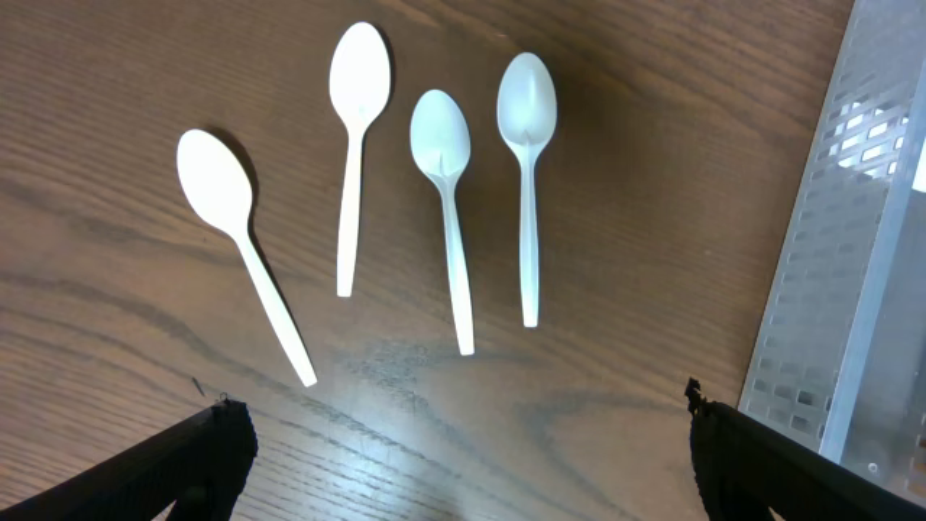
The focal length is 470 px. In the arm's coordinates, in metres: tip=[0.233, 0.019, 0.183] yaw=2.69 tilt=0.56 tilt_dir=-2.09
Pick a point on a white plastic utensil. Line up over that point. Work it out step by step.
White plastic utensil: pixel (439, 132)
Spot straight below the gripper: (451, 348)
Gap right in the picture ≈ -0.010 m
Gap up in the picture ≈ 0.133 m
Picture right, in the arm's axes = (cos(yaw), sin(yaw)) = (cos(2.69), sin(2.69)) = (-0.900, 0.436)
Picture up, in the arm's axes = (-sin(yaw), cos(yaw)) = (-0.436, -0.900)
Move = gap right × picture right + gap up × picture up = -0.010 × (-0.900, 0.436) + 0.133 × (-0.436, -0.900) = (-0.049, -0.124) m
New position = tip + move = (0.233, 0.019) + (-0.049, -0.124) = (0.184, -0.105) m
Length of the move = √((-0.049)² + (-0.124)²) = 0.133 m
Already lined up (within 0.02 m)? 0.133 ≥ 0.02, so no
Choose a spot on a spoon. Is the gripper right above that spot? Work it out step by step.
Spoon: pixel (213, 178)
Spot straight below the gripper: (451, 348)
Gap right in the picture ≈ -0.145 m
Gap up in the picture ≈ 0.101 m
Picture right, in the arm's axes = (cos(yaw), sin(yaw)) = (cos(2.69), sin(2.69)) = (-0.900, 0.436)
Picture up, in the arm's axes = (-sin(yaw), cos(yaw)) = (-0.436, -0.900)
Move = gap right × picture right + gap up × picture up = -0.145 × (-0.900, 0.436) + 0.101 × (-0.436, -0.900) = (0.086, -0.154) m
New position = tip + move = (0.233, 0.019) + (0.086, -0.154) = (0.319, -0.135) m
Length of the move = √(0.086² + (-0.154)²) = 0.176 m
Lined up (within 0.02 m)? 0.176 ≥ 0.02, so no
